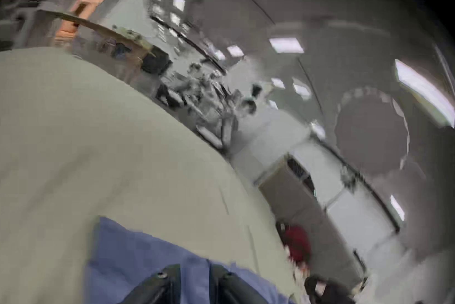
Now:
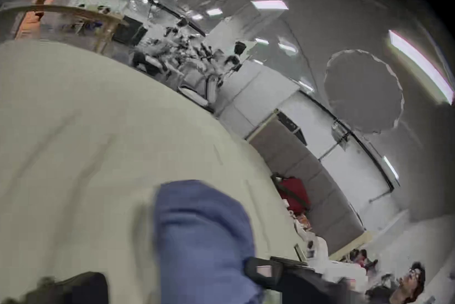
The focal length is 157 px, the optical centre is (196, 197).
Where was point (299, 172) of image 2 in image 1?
[304, 220]
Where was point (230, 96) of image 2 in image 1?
[244, 140]
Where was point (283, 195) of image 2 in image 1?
[285, 242]
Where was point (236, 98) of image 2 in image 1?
[250, 142]
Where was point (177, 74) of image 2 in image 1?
[196, 111]
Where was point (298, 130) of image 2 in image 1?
[307, 175]
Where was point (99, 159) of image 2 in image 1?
[112, 195]
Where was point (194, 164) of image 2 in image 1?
[200, 209]
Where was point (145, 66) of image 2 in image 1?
[167, 99]
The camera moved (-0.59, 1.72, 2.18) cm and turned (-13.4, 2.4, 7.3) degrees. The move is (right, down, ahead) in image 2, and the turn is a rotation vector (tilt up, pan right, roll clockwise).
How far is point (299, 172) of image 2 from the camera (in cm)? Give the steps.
Match in image 1: (304, 220)
Lens distortion: too large to triangulate
Estimated depth ≈ 93.7 cm
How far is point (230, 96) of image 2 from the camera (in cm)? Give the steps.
Match in image 1: (244, 140)
Lens distortion: too large to triangulate
Estimated depth ≈ 306.3 cm
